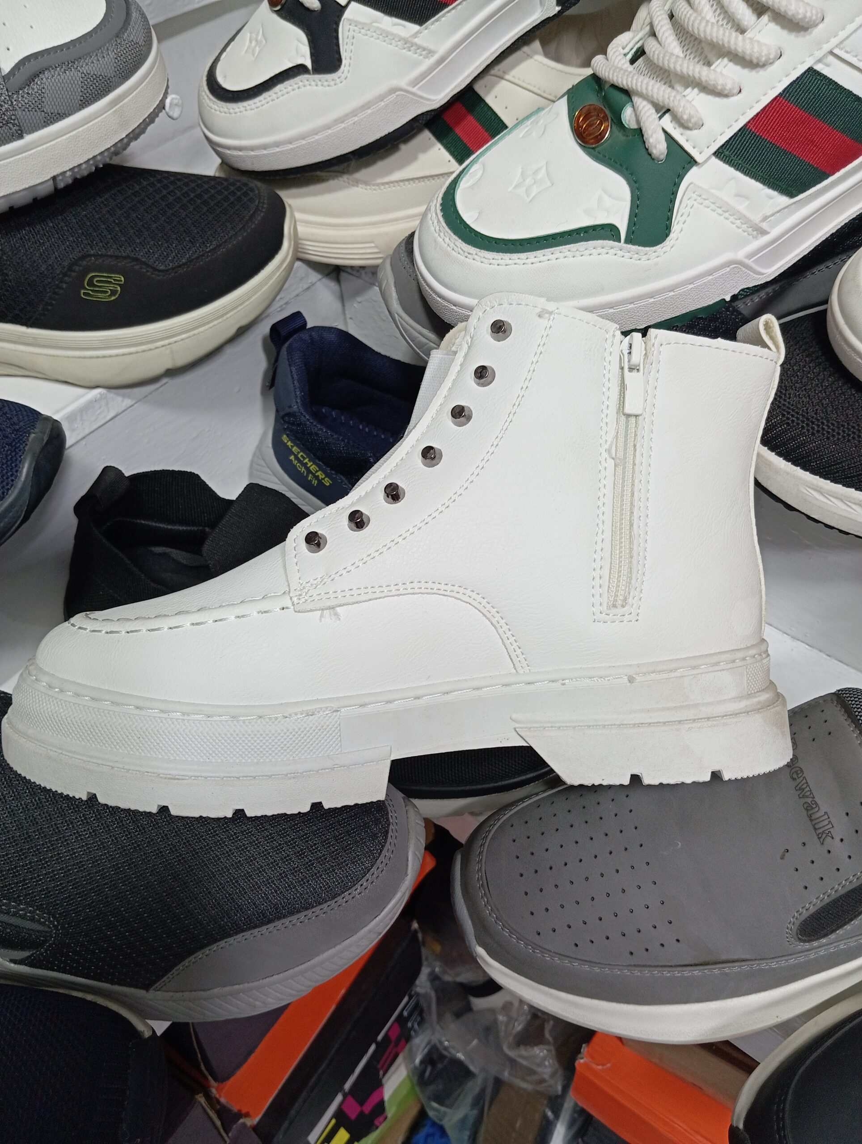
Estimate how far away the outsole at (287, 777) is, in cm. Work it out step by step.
Endpoints: (4, 743), (787, 723)
Actual span ≈ 30.7 cm
Apparent span = √((787 - 4)² + (743 - 723)²) = 783 px
Focal length ≈ 930 px
Depth = focal length × actual span / apparent span = 930 × 30.7 / 783 = 36.5 cm
